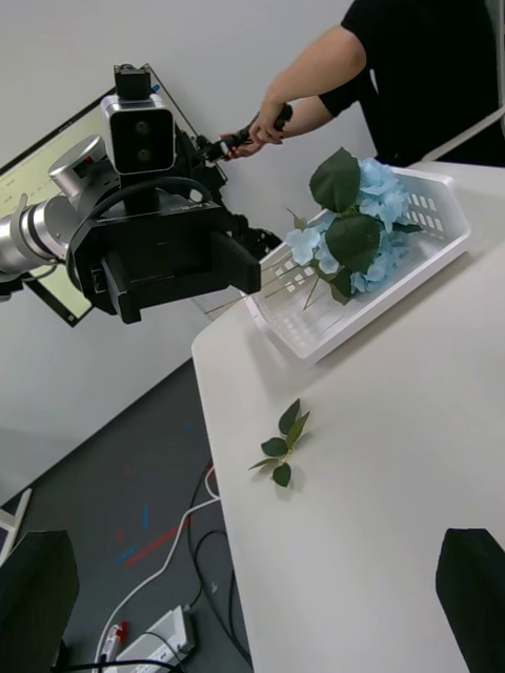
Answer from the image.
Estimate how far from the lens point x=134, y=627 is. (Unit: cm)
151.5 cm from the camera.

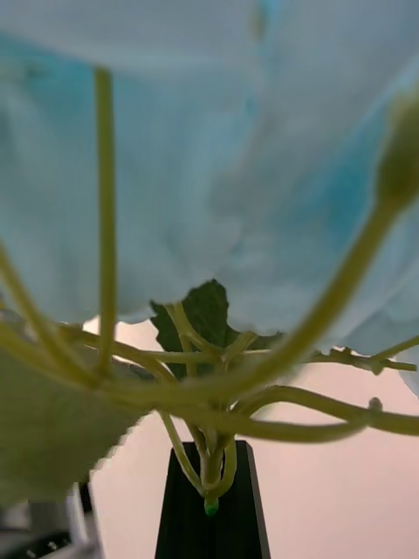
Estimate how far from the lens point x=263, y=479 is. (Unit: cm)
30.2 cm from the camera.

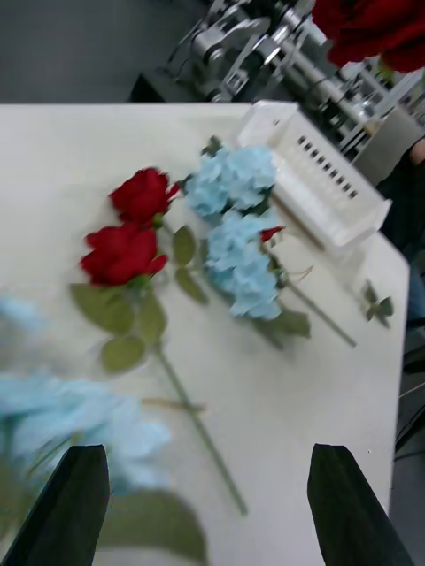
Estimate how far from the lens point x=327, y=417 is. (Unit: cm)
46.7 cm from the camera.

